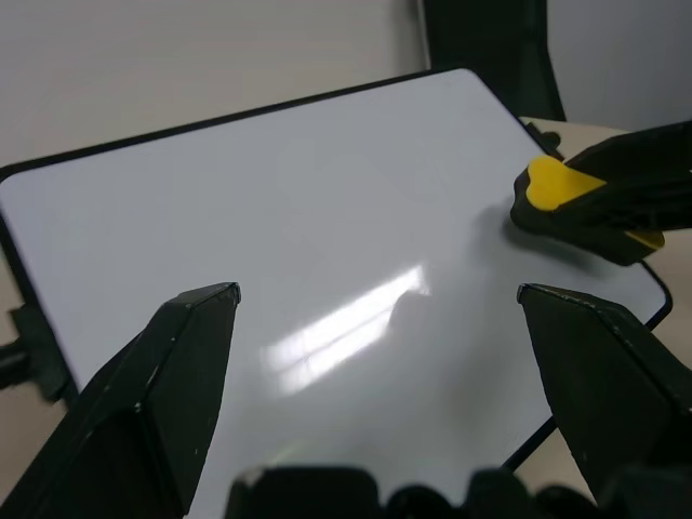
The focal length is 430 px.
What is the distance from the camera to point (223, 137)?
7.64 inches

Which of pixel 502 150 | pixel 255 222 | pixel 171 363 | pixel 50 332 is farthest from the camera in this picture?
pixel 502 150

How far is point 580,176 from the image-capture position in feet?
0.635

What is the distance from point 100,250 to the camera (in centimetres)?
15.4

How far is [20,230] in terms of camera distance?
14.7 cm

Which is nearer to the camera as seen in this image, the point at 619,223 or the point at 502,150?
the point at 619,223

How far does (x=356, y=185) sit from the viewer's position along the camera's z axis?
8.08 inches

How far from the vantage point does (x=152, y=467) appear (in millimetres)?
62

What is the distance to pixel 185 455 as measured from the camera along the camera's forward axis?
2.72 inches

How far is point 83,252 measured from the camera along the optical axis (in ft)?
0.498

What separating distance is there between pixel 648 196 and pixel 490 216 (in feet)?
0.241

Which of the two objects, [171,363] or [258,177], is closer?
[171,363]

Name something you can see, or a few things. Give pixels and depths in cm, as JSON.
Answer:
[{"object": "eraser", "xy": [557, 184], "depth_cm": 19.1}, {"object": "whiteboard", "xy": [271, 216], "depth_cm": 18.2}]

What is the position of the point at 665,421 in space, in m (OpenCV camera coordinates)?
(0.045, 0.022, 0.060)

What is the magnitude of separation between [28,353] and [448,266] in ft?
0.529

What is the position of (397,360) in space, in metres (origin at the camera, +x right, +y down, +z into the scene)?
(0.019, 0.037, 0.165)

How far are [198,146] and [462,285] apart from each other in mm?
133

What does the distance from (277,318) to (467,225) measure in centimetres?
10.9
